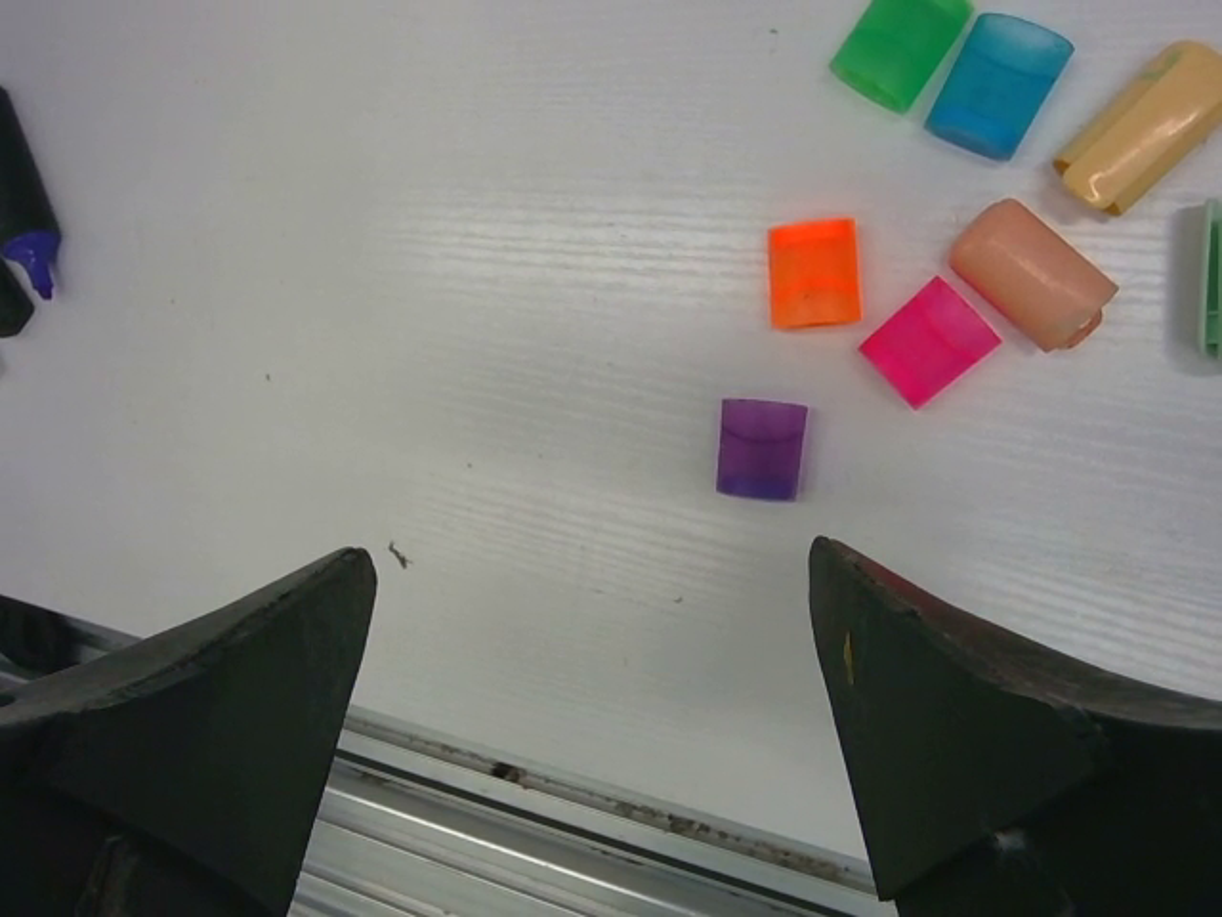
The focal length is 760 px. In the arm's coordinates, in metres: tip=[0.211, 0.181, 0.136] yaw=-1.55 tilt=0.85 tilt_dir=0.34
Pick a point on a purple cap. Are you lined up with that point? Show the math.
Purple cap: at (760, 430)
Going straight down, the gripper lands at: (711, 495)
Gap right in the picture ≈ 0.018 m
Gap up in the picture ≈ 0.023 m
Picture right, in the arm's axes = (cos(yaw), sin(yaw)) = (cos(-1.55), sin(-1.55)) = (0.021, -1.000)
Picture up, in the arm's axes = (-sin(yaw), cos(yaw)) = (1.000, 0.021)
Move = gap right × picture right + gap up × picture up = 0.018 × (0.021, -1.000) + 0.023 × (1.000, 0.021) = (0.023, -0.018) m
Goal = tip + move = (0.211, 0.181) + (0.023, -0.018) = (0.234, 0.163) m
Distance to move = √(0.023² + (-0.018)²) = 0.029 m
Lined up (within 0.02 m)? 0.029 ≥ 0.02, so no
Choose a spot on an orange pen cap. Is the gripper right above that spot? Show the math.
Orange pen cap: at (812, 256)
Going straight down, the gripper lands at: (711, 495)
Gap right in the picture ≈ 0.034 m
Gap up in the picture ≈ 0.074 m
Picture right, in the arm's axes = (cos(yaw), sin(yaw)) = (cos(-1.55), sin(-1.55)) = (0.021, -1.000)
Picture up, in the arm's axes = (-sin(yaw), cos(yaw)) = (1.000, 0.021)
Move = gap right × picture right + gap up × picture up = 0.034 × (0.021, -1.000) + 0.074 × (1.000, 0.021) = (0.075, -0.032) m
Goal = tip + move = (0.211, 0.181) + (0.075, -0.032) = (0.286, 0.149) m
Distance to move = √(0.075² + (-0.032)²) = 0.082 m
Lined up (within 0.02 m)? 0.082 ≥ 0.02, so no
